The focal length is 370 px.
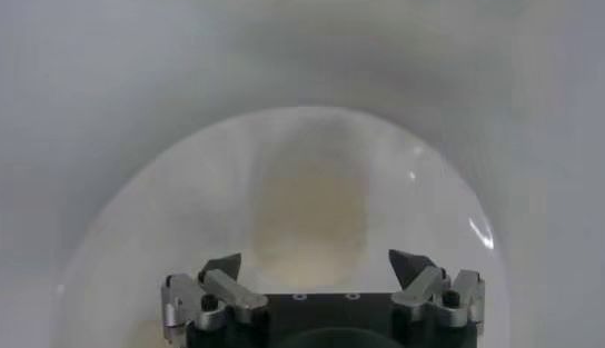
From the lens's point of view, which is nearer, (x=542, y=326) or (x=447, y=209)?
(x=447, y=209)

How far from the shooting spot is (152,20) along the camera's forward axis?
0.235m

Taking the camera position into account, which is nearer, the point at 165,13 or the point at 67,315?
the point at 67,315

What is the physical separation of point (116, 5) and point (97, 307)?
7.40 inches

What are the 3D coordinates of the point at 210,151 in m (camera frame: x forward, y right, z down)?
(0.227, -0.057, -0.014)

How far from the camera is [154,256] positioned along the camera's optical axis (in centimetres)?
23.1

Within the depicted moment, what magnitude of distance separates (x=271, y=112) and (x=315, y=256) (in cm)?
10.6

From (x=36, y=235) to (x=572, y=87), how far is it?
428 mm

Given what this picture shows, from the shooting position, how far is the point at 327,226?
0.867 ft

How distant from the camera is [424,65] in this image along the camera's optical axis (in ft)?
0.931

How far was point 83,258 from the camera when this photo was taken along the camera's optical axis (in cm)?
21.1

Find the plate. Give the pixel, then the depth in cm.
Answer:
(144,242), 22.7 cm

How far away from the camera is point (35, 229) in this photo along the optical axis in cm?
22.1

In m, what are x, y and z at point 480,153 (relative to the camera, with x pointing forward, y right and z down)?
(0.298, 0.145, -0.016)

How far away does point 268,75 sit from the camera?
25.4cm

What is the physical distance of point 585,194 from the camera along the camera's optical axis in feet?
1.073

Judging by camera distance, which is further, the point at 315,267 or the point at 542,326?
the point at 542,326
